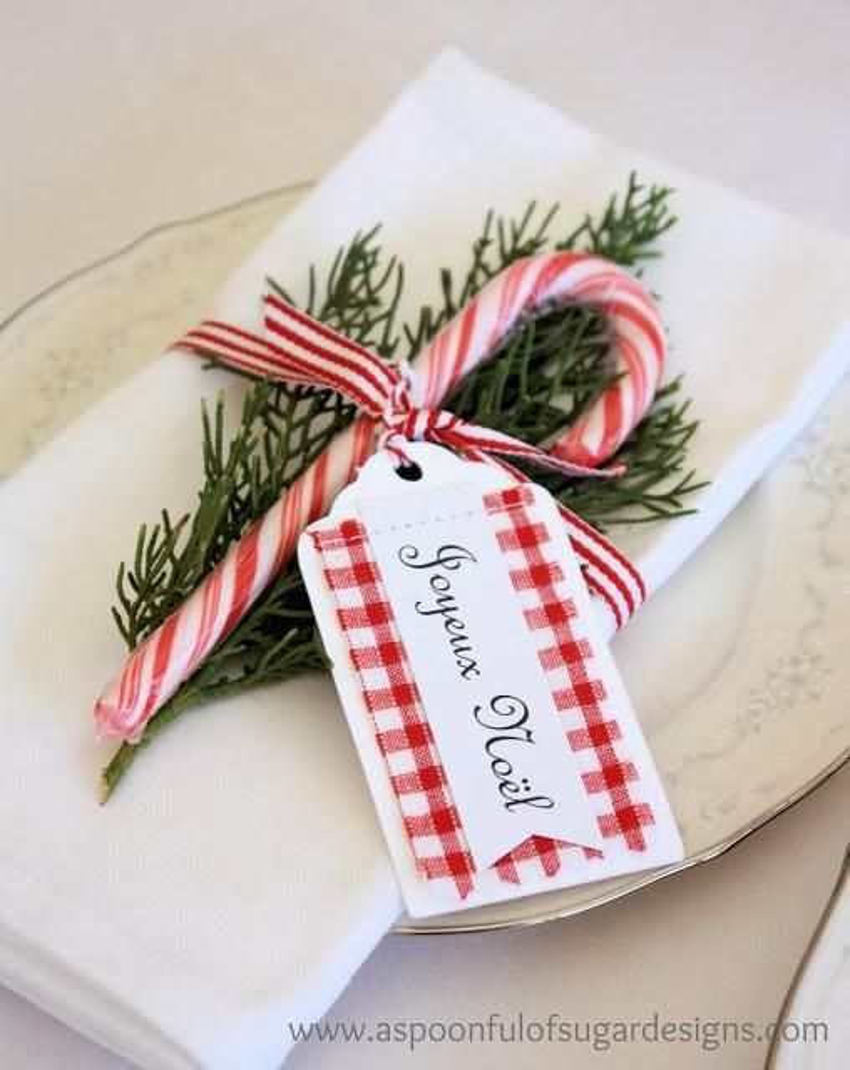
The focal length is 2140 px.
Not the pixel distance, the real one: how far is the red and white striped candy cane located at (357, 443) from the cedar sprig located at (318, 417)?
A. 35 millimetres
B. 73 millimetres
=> A. 35 millimetres
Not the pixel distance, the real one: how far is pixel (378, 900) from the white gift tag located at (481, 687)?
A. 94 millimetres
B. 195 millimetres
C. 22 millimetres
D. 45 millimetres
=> D. 45 millimetres
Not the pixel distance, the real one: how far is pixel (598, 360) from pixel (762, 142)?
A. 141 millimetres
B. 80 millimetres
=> A. 141 millimetres
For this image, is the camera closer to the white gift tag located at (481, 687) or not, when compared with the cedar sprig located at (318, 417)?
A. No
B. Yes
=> B. Yes
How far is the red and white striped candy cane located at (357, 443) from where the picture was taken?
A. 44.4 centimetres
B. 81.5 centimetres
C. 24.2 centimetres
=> A. 44.4 centimetres
